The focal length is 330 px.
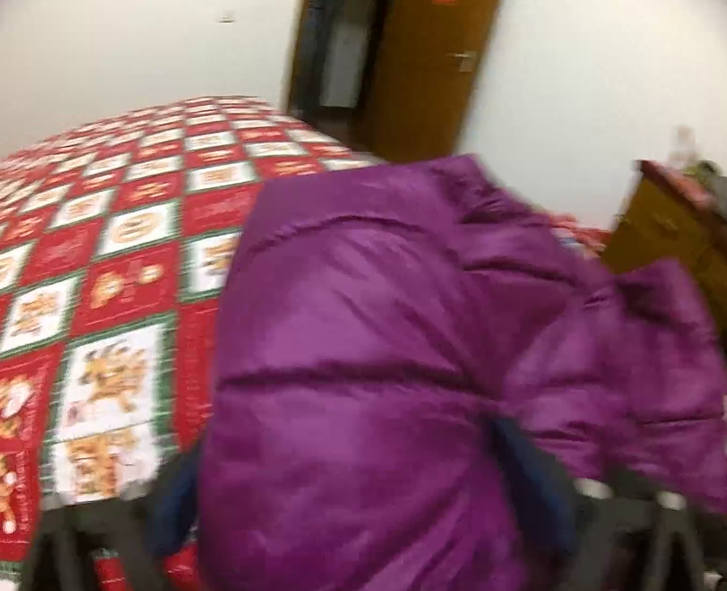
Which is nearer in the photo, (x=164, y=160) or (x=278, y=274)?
(x=278, y=274)

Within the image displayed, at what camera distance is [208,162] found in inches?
16.20

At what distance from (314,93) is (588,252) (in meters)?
3.193

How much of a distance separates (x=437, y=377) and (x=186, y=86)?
2161mm

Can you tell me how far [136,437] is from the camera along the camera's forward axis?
128 mm

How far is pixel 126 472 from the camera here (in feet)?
0.368

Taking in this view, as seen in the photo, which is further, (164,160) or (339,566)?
(164,160)

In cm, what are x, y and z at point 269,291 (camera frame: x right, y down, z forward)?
(-3.3, -0.2, 11.4)

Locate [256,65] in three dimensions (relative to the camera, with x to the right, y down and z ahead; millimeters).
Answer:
(-651, -1463, 1610)

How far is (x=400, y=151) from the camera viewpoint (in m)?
2.268

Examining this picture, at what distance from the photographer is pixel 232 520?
66 millimetres

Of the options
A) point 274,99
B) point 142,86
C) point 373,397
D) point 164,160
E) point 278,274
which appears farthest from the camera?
point 274,99

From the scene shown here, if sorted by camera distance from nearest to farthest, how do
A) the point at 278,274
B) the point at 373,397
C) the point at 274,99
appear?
the point at 373,397, the point at 278,274, the point at 274,99

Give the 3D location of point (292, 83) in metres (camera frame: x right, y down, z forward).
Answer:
(-0.461, -1.433, 1.835)

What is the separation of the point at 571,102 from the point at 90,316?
186.8 cm

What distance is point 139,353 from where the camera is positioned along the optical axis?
167 mm

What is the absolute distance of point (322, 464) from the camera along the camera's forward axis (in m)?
0.074

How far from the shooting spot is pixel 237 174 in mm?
386

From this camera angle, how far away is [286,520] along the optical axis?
64 mm

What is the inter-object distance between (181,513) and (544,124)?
1.905m

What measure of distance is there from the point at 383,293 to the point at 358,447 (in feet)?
0.174

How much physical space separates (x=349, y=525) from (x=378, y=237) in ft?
0.338

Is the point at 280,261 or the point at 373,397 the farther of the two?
the point at 280,261
